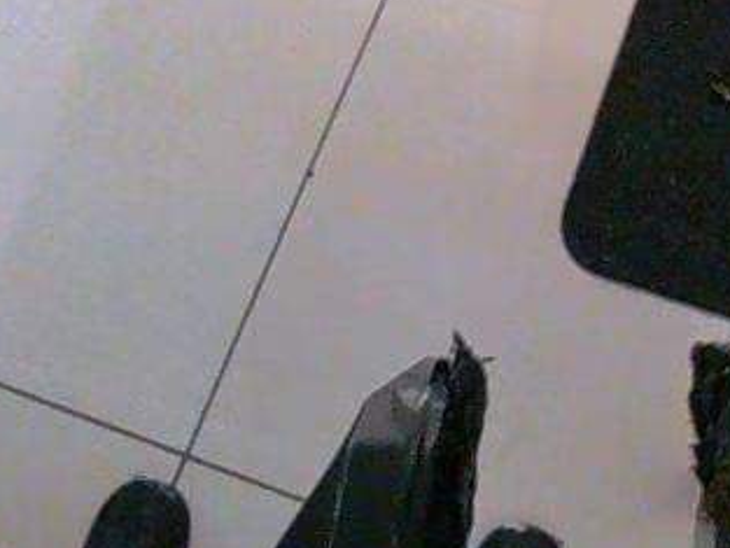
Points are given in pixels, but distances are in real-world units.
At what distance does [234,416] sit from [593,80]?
38.3cm

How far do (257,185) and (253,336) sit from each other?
0.391ft

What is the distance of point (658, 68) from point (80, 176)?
465mm

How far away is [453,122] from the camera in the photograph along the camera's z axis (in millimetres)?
764

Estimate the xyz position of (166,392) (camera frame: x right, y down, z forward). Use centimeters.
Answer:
(-14.4, 8.8, 72.7)

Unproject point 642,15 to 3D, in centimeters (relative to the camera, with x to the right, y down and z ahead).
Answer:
(22.7, -21.3, 75.2)

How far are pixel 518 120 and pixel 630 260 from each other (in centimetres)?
15.3

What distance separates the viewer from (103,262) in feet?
2.485

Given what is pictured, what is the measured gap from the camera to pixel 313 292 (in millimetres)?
736

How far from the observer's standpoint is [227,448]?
70.6 cm

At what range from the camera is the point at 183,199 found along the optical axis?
762mm

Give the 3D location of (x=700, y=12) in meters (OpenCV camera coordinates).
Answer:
(0.274, -0.214, 0.742)

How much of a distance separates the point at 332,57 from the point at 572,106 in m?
0.200

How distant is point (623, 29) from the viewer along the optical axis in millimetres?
753

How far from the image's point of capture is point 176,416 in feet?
2.350

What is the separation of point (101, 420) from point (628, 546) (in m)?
0.390

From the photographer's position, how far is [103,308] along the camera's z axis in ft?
2.466

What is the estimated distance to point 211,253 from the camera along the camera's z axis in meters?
0.745
